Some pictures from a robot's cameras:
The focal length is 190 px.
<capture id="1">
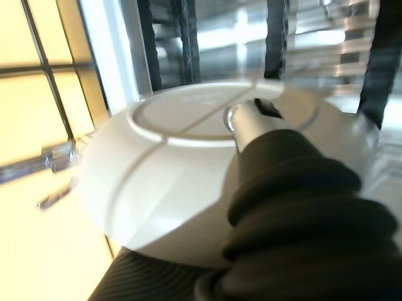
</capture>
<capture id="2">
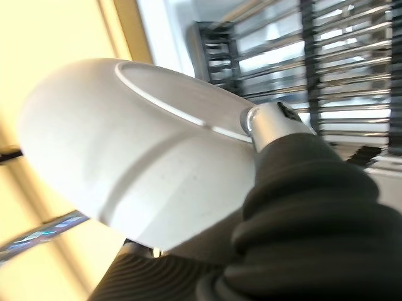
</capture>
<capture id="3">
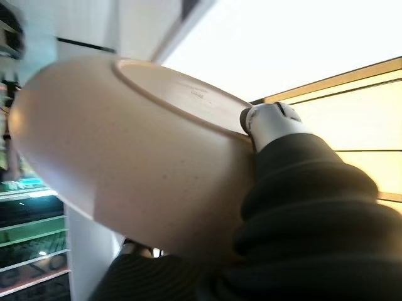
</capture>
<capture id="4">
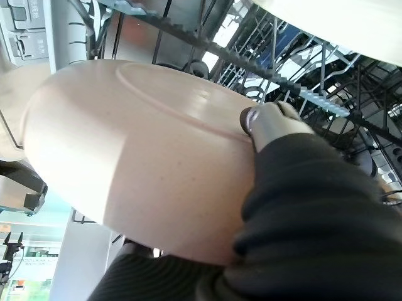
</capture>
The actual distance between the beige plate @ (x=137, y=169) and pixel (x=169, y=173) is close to 1.2 cm.
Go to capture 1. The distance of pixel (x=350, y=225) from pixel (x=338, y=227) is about 0.3 cm.
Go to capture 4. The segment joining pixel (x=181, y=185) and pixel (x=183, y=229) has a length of 1.6 cm.
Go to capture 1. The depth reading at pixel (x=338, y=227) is 4.5 cm.
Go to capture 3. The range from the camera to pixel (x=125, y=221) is 7.5 cm.
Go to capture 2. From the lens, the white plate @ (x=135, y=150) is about 7.9 cm away.
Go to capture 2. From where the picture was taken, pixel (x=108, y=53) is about 34.7 cm away.
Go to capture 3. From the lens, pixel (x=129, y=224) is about 7.5 cm away.
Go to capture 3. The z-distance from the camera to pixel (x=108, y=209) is 7.6 cm.
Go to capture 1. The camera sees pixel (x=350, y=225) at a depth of 4.5 cm.
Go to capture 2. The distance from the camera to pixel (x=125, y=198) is 7.5 cm.
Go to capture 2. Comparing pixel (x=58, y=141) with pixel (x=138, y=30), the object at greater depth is pixel (x=138, y=30).
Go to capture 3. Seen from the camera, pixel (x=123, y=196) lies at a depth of 7.5 cm.
